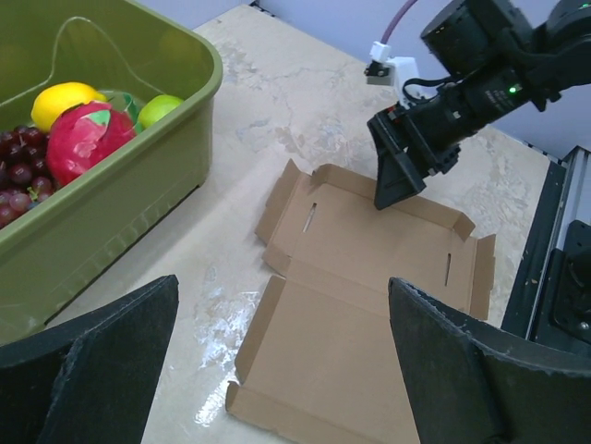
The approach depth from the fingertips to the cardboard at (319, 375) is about 6 centimetres.
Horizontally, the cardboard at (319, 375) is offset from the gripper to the right.
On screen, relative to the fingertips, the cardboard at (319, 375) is lower.
